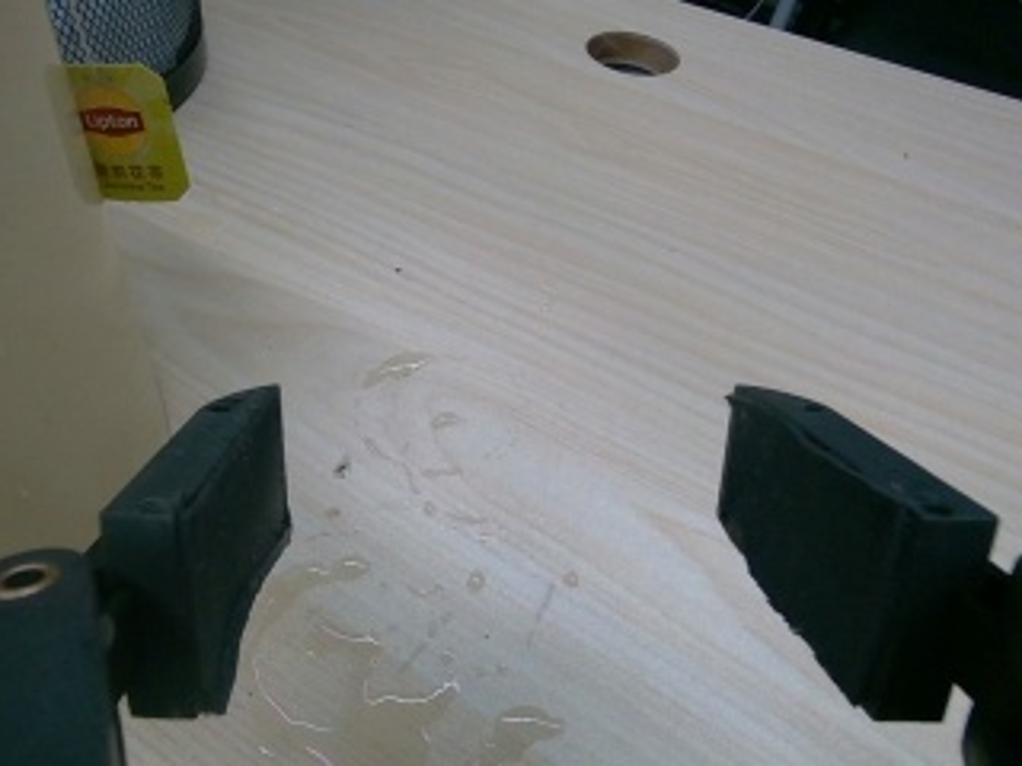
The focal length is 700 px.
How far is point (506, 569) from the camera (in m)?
0.179
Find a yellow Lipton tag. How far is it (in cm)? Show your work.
Location: (116, 87)
Edges: (113, 64), (147, 200)
Span in the image = sqrt((147 - 113)^2 + (200 - 64)^2) = 140 px
True span: about 3.1 cm
Distance from the camera = focal length * true span / span in the image = 700 * 3.1 / 140 = 15.5 cm
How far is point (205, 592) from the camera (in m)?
0.071
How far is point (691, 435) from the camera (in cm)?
21.0
